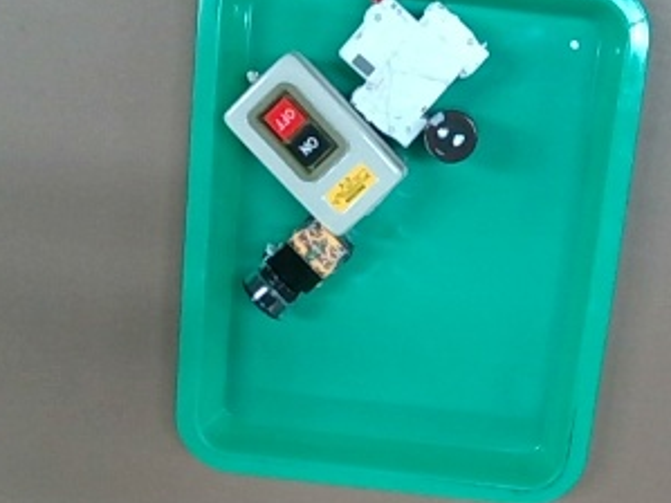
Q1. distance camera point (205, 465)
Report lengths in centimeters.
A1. I'd say 60.6 cm.

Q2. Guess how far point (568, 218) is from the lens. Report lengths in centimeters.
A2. Its depth is about 53.7 cm.

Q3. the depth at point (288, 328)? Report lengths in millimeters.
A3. I'd say 576 mm.

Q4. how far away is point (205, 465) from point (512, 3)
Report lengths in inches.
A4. approx 14.4 in

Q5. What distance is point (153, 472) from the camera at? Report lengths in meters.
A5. I'd estimate 0.611 m.

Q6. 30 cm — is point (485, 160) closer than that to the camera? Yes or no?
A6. No

